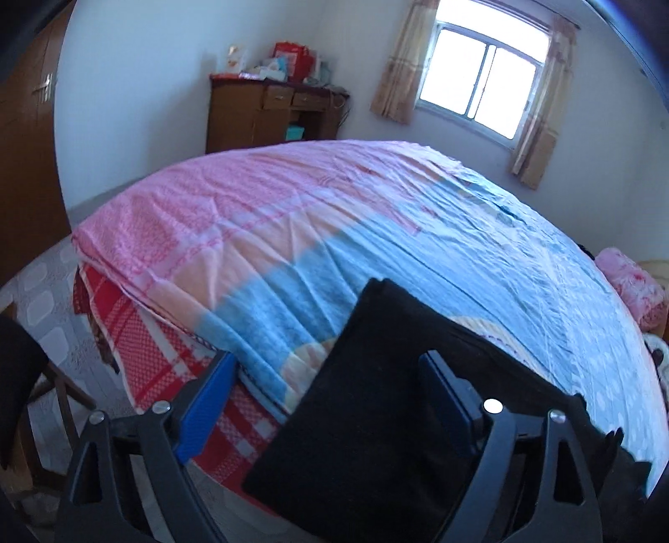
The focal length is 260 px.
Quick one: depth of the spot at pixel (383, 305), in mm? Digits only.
134
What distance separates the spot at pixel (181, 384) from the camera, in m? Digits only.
0.11
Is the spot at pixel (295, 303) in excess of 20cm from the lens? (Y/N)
N
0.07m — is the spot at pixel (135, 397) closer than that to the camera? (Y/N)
N
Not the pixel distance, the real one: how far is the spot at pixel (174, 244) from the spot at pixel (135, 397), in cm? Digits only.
11
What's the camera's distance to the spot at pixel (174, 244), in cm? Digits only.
16
